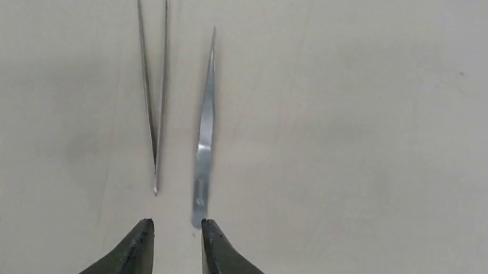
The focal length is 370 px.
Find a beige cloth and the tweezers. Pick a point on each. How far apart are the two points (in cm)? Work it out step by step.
Beige cloth: at (353, 185), depth ≈ 25.1 cm
Tweezers: at (208, 107), depth ≈ 24.2 cm
Offset in the image plane ≈ 11.3 cm
Depth offset = 25.1 − 24.2 = 0.9 cm
Straight-line distance = √(offset in the image plane² + depth offset²) = √(11.3² + 0.9²) = 11.3 cm
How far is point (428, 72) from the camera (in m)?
0.234
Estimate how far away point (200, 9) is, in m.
0.231
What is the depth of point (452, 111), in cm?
23.8
